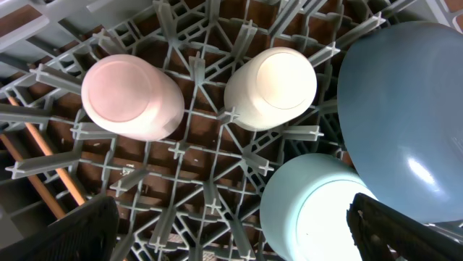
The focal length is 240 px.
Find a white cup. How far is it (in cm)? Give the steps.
Position in the image: (270, 89)
Edge pixels: (252, 59), (288, 119)
Span in the image = √((288 − 252)² + (119 − 59)²) = 70 px
True span ≈ 5.4 cm
Distance = focal length × true span ÷ span in the image = 240 × 5.4 ÷ 70 = 18.5 cm
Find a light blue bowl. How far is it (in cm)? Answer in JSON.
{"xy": [401, 82], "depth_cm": 18.5}
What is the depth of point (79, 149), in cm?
25.8
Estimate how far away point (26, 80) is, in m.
0.244
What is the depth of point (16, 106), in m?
0.206
